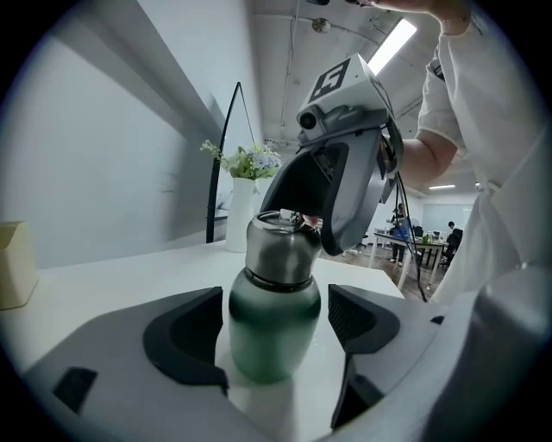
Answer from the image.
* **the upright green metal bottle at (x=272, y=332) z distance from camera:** 7.8 centimeters
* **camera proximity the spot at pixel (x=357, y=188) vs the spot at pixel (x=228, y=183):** The spot at pixel (x=357, y=188)
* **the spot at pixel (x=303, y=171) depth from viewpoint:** 13.4 centimeters
